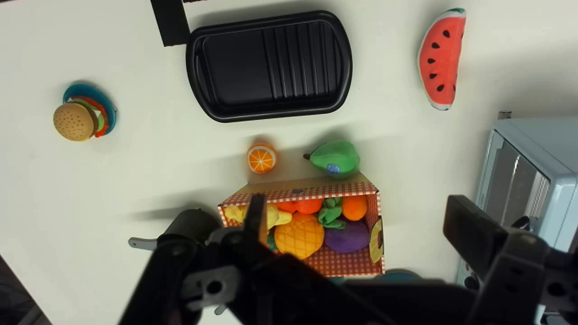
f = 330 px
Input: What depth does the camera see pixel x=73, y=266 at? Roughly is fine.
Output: 82 centimeters
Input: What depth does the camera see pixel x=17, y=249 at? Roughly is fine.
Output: 81 centimeters
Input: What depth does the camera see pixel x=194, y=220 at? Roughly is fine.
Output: 64 centimeters
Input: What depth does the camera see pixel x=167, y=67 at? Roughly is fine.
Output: 55 centimeters
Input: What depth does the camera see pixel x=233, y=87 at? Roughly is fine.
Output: 55 centimeters
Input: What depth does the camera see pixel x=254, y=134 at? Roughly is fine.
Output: 59 centimeters
